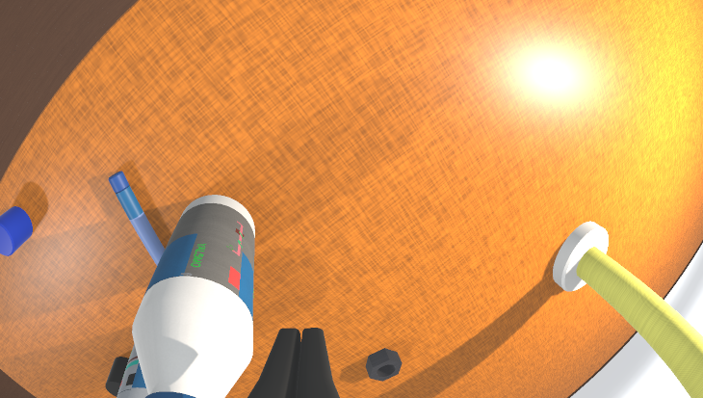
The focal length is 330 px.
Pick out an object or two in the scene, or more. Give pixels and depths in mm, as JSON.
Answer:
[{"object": "cylinder", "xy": [10, 230], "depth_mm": 156}, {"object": "nut", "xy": [380, 360], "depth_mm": 308}, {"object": "bottle", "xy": [197, 313], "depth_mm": 117}, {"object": "marker", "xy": [137, 215], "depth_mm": 199}]

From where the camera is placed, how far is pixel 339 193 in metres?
0.242

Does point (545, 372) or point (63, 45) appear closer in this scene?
point (545, 372)

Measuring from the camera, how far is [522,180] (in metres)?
0.281

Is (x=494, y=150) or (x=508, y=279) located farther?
(x=508, y=279)

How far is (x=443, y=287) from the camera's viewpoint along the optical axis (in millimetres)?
306

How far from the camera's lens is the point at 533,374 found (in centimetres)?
45.6

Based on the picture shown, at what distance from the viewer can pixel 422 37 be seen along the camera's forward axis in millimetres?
211

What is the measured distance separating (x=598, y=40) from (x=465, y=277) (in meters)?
0.278

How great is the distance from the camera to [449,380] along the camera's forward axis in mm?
382

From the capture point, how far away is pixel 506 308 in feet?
1.146

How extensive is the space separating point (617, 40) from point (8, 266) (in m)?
0.658

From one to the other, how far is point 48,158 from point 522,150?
0.388 metres

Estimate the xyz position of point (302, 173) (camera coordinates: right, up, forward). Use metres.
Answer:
(-0.034, 0.017, 0.229)

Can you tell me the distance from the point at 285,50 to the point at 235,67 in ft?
0.111

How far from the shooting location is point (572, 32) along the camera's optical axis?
9.31 inches

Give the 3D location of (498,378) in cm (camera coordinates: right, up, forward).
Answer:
(22.4, -26.8, 42.0)
